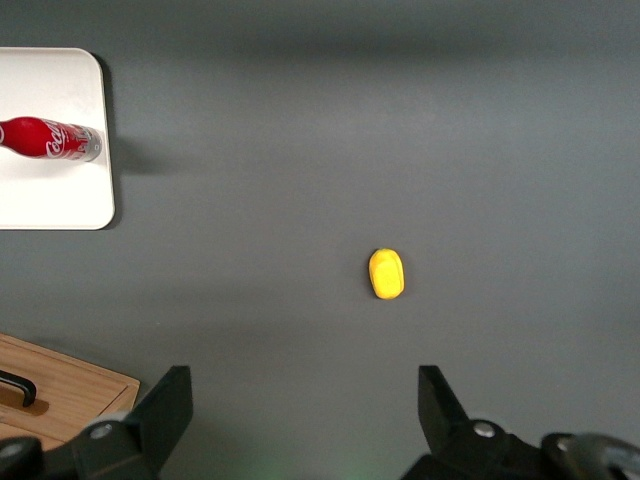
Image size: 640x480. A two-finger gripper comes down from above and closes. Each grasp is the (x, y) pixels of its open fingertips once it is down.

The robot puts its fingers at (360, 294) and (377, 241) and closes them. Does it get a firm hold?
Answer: No

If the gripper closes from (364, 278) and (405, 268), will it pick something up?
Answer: Yes

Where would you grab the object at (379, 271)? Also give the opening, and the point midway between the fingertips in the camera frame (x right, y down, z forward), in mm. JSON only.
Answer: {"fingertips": [[362, 274], [406, 268]], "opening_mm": 70, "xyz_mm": [95, 49, 610]}

